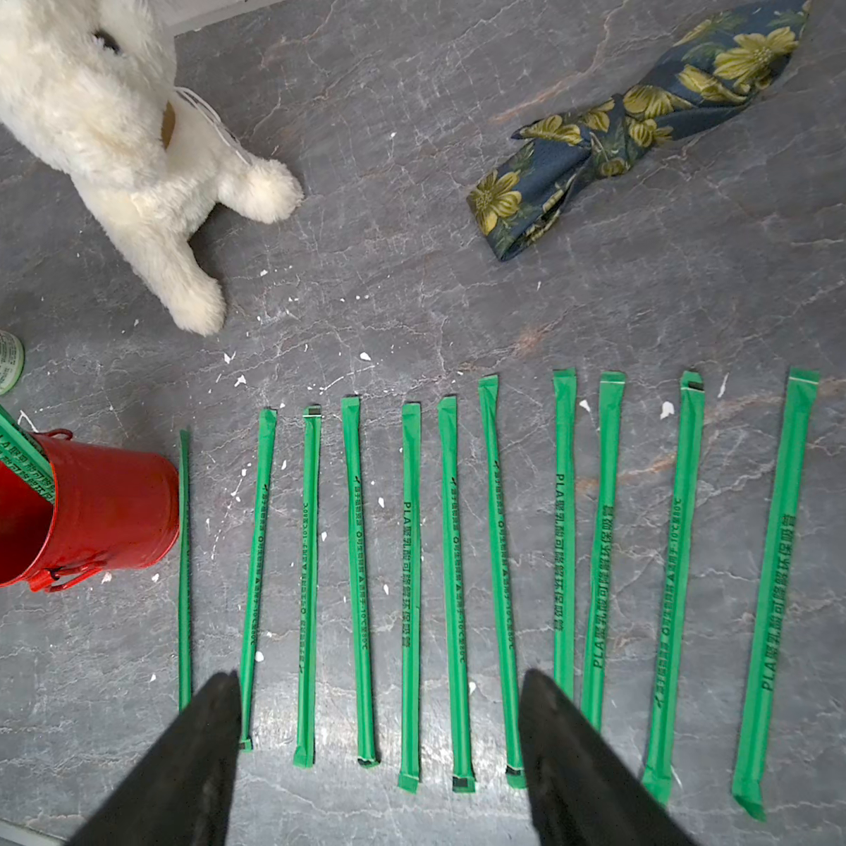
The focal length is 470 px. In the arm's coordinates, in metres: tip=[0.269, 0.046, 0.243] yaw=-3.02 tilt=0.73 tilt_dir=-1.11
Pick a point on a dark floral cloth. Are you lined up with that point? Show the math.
Dark floral cloth: at (722, 63)
Going straight down, the gripper lands at: (489, 584)
Offset right in the image ≈ 0.151 m
Offset up in the image ≈ 0.284 m
Image right, in the arm's axes = (cos(yaw), sin(yaw)) = (cos(-3.02), sin(-3.02)) = (-0.993, -0.121)
Image up, in the arm's axes = (-sin(yaw), cos(yaw)) = (0.121, -0.993)
Move = offset right * image right + offset up * image up = 0.151 * (-0.993, -0.121) + 0.284 * (0.121, -0.993) = (-0.116, -0.300) m
New position = tip + move = (0.269, 0.046) + (-0.116, -0.300) = (0.153, -0.254) m
Distance to move = sqrt((-0.116)^2 + (-0.300)^2) = 0.322 m
Lined up (within 0.02 m)? 0.322 >= 0.02, so no
